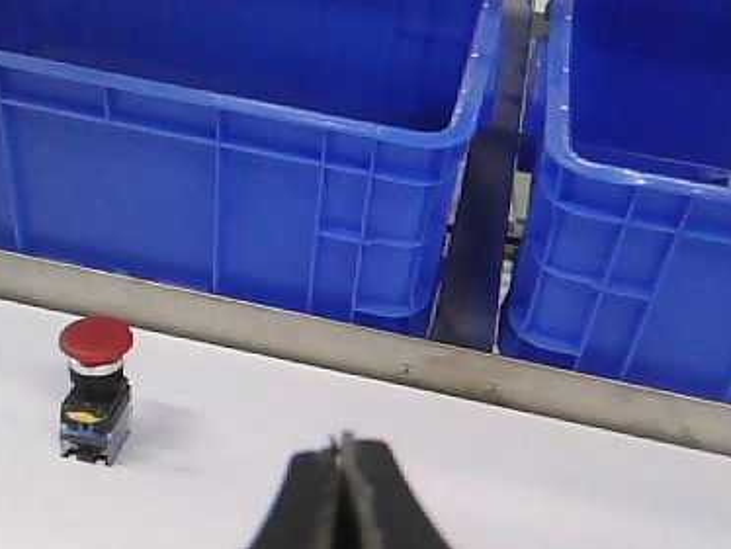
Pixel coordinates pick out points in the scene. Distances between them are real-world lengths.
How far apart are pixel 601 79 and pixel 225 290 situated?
14.81 inches

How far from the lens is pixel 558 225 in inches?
21.81

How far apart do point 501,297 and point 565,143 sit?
0.15m

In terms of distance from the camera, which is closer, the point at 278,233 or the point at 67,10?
the point at 278,233

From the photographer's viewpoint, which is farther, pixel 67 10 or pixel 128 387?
pixel 67 10

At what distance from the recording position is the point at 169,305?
63.4 cm

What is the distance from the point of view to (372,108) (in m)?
0.86

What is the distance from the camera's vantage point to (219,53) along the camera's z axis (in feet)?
2.80

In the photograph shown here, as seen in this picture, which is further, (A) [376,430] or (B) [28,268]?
(B) [28,268]

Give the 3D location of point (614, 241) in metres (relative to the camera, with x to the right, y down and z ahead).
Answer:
(0.140, -0.019, 0.549)

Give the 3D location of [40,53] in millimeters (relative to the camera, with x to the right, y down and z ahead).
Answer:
(-295, -200, 859)

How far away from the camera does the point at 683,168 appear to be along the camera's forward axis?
2.713ft

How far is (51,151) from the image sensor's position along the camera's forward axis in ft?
1.93

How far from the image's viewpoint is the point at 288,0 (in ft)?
2.67

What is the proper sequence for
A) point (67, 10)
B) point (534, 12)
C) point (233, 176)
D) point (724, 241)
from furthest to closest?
point (534, 12), point (67, 10), point (233, 176), point (724, 241)

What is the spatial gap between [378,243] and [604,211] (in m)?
0.13

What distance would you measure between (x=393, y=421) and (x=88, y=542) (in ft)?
0.65

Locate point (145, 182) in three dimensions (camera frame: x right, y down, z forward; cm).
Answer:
(-13.6, -5.7, 59.0)

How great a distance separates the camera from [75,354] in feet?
1.62

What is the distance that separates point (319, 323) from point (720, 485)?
0.26 m

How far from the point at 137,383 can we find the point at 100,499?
0.10m

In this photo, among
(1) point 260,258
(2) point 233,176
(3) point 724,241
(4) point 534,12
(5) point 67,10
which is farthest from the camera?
(4) point 534,12

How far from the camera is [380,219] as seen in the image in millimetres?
573
